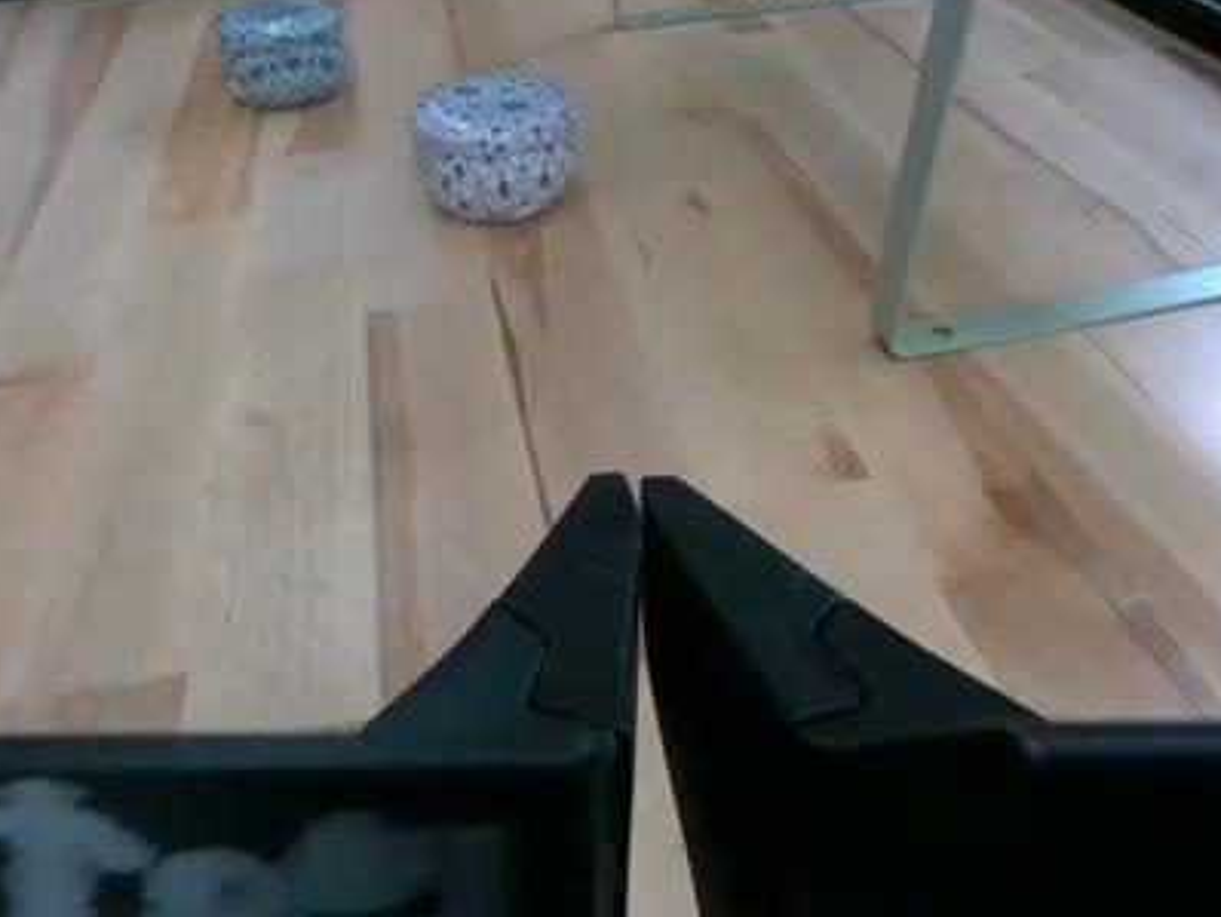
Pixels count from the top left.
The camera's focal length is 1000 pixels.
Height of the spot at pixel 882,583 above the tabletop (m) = 0.00
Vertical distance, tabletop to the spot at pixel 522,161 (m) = 0.03
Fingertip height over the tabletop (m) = 0.11
